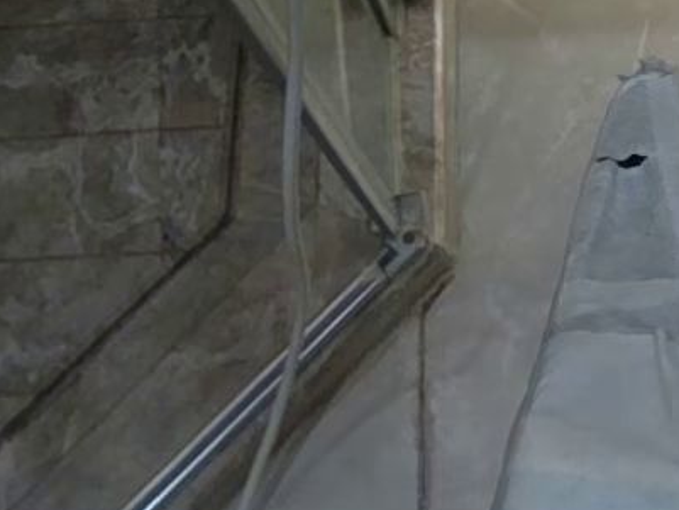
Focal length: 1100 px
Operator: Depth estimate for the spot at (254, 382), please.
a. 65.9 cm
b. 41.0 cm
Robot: a. 65.9 cm
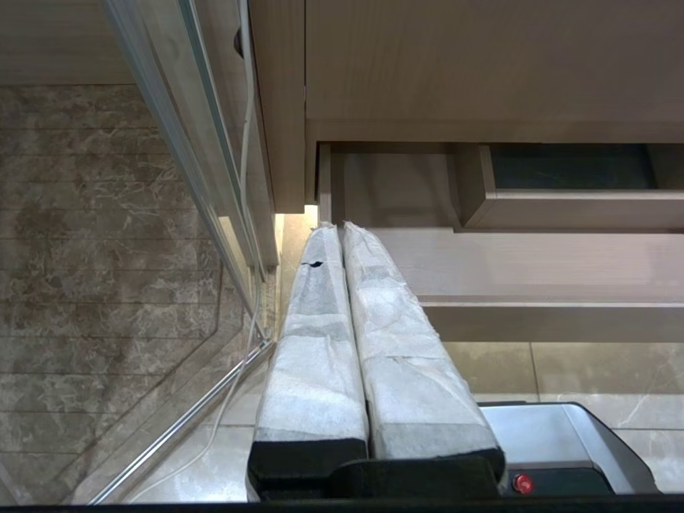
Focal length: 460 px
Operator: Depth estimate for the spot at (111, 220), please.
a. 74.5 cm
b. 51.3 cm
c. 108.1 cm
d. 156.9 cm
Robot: c. 108.1 cm
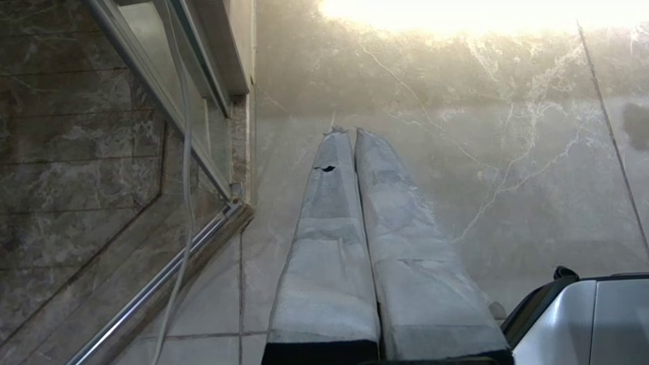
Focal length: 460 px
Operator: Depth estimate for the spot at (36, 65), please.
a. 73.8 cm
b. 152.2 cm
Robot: a. 73.8 cm
